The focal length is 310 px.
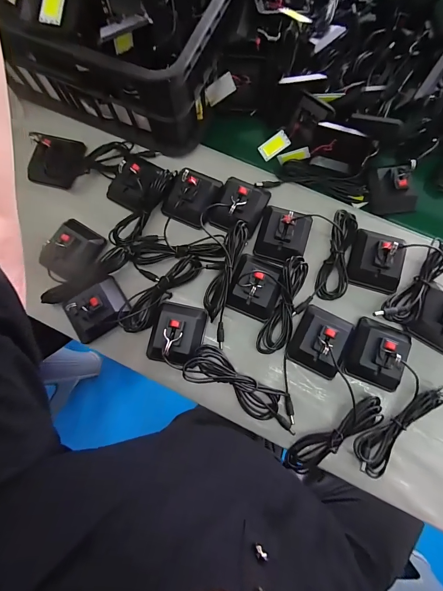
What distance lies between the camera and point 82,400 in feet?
3.394

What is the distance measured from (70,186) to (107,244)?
0.120m

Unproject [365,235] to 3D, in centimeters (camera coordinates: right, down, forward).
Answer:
(19.1, -7.9, 41.2)

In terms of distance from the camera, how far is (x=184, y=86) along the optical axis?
15.04 inches

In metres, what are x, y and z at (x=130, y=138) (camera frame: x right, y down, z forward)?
(-0.138, -0.239, 0.474)

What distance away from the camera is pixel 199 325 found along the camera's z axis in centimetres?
40.6

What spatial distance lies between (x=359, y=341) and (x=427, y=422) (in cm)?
12.6

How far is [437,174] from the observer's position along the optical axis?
46.2cm

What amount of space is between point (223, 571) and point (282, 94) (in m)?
0.544

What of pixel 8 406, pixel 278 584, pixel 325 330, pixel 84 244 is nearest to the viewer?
pixel 8 406

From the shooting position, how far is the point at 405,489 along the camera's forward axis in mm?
367

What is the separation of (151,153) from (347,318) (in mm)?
376

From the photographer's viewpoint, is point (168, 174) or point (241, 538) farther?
point (168, 174)

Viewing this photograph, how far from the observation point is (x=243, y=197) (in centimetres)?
41.7

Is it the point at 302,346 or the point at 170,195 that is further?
the point at 170,195

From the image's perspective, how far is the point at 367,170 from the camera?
0.441 metres

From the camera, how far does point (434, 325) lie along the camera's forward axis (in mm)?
398

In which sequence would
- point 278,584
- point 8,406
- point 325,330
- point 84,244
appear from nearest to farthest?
point 8,406, point 278,584, point 325,330, point 84,244

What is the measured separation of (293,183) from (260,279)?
0.551 ft

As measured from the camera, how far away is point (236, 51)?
447 millimetres

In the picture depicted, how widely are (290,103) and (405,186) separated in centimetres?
20.5

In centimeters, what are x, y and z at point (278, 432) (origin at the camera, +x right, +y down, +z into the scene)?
(7.1, 17.2, 39.1)

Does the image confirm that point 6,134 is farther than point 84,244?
No
